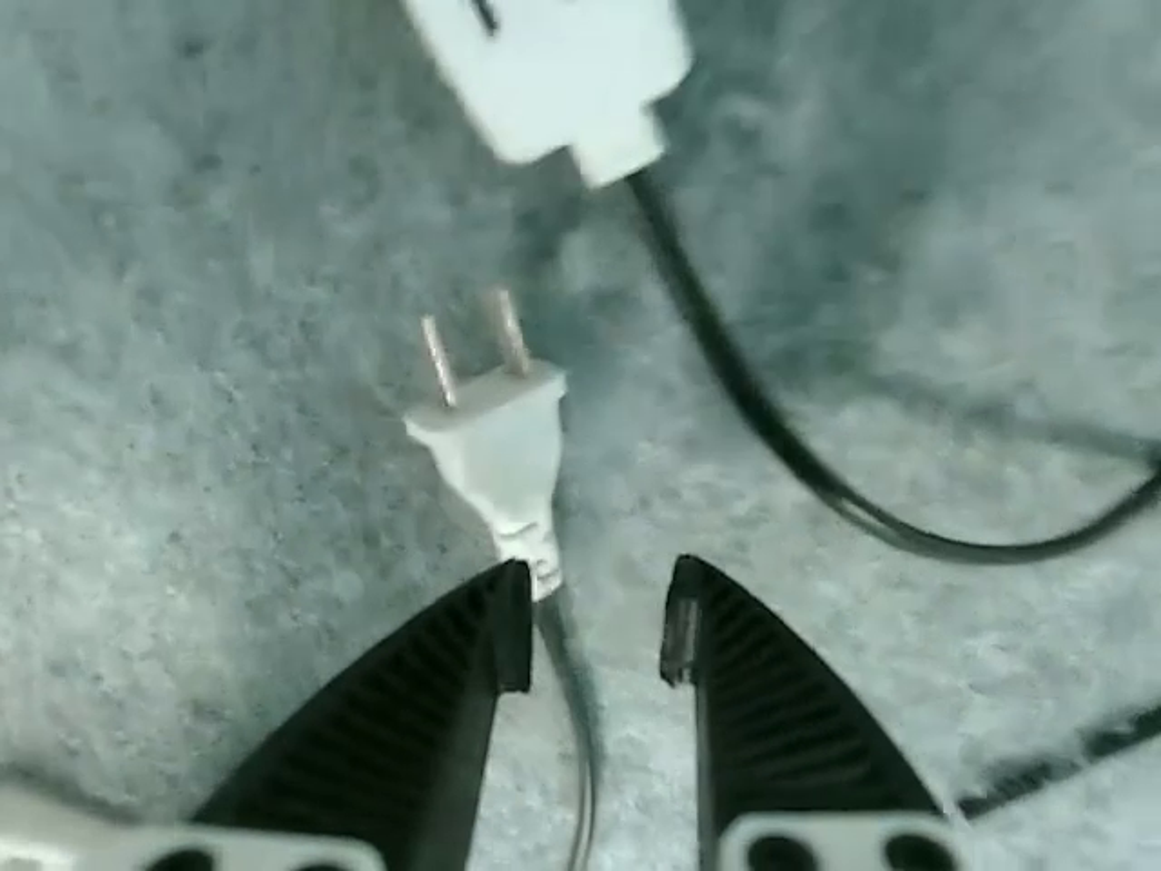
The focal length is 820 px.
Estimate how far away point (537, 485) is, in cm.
13.6
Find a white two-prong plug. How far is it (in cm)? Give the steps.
Location: (490, 434)
Endpoints: (447, 484), (558, 407)
Span in the image = sqrt((558 - 447)**2 + (484 - 407)**2) = 135 px
Actual span ~ 2.2 cm
Distance from the camera = focal length * actual span / span in the image = 820 * 2.2 / 135 = 13.4 cm
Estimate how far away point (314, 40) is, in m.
0.115
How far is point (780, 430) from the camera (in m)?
0.125
